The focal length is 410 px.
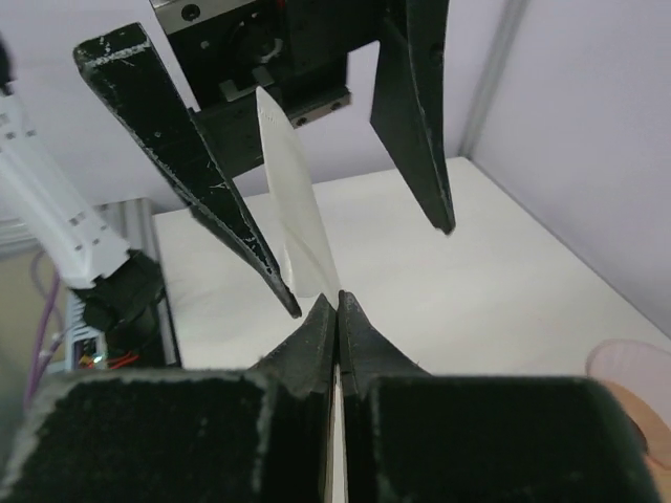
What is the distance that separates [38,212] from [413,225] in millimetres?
578

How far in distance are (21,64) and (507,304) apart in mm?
800

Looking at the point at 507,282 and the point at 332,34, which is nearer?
the point at 332,34

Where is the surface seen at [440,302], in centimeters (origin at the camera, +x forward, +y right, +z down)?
(65.1, 16.0, 7.7)

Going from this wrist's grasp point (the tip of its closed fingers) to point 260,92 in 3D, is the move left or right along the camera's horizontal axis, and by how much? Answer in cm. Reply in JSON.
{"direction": "left", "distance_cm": 3.2}

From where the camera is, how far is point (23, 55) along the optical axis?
55.9 centimetres

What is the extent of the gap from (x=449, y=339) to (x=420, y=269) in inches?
5.43

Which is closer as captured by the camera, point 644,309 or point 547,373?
point 547,373

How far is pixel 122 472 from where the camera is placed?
0.029 meters

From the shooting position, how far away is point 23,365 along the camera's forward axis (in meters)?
0.518

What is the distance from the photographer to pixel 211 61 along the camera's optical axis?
0.518ft

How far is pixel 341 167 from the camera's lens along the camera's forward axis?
89.3 cm

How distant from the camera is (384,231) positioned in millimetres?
760

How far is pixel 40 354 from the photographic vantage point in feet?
1.720

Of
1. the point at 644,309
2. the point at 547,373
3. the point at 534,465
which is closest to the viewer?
the point at 534,465

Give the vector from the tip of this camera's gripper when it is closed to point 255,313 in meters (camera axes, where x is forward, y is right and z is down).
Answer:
(0.457, -0.124, 0.072)

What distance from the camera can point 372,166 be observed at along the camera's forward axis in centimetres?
92.6

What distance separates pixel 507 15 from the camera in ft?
2.571

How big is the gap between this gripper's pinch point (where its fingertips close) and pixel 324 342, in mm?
53

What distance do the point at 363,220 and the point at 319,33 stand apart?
24.30 inches

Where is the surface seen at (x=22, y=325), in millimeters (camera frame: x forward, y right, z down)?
(558, -437, 99)

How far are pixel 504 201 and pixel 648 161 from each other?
0.882 ft

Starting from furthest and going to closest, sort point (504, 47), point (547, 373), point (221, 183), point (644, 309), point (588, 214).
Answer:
point (504, 47) > point (588, 214) > point (644, 309) > point (547, 373) > point (221, 183)

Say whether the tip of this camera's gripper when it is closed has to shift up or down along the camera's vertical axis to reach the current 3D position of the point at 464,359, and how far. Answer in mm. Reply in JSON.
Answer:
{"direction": "down", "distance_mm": 134}

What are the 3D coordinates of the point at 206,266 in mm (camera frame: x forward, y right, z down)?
(664, -217, 21)

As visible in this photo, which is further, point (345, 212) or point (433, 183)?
point (345, 212)

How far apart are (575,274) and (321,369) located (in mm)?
771
